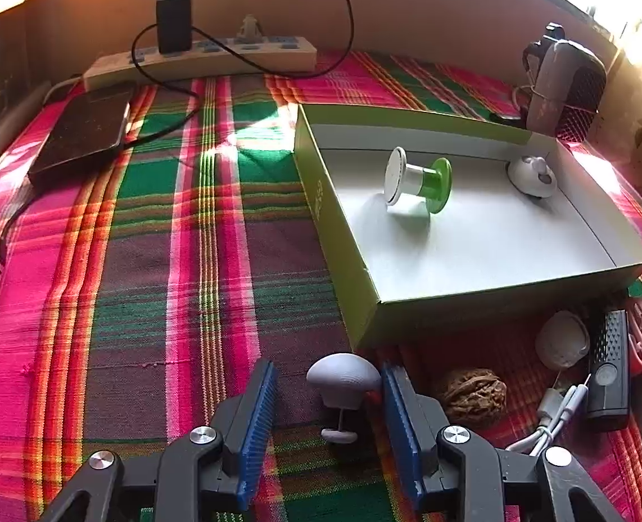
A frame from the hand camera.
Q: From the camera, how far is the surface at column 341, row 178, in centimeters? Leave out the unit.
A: 20.7
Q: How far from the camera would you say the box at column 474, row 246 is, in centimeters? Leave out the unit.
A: 18.7
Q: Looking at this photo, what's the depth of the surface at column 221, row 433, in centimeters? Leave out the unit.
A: 7.9
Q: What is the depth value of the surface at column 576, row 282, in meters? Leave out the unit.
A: 0.143
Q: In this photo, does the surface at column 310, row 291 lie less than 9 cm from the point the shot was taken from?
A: No.
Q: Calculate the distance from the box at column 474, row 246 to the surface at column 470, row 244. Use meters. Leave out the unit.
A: 0.003
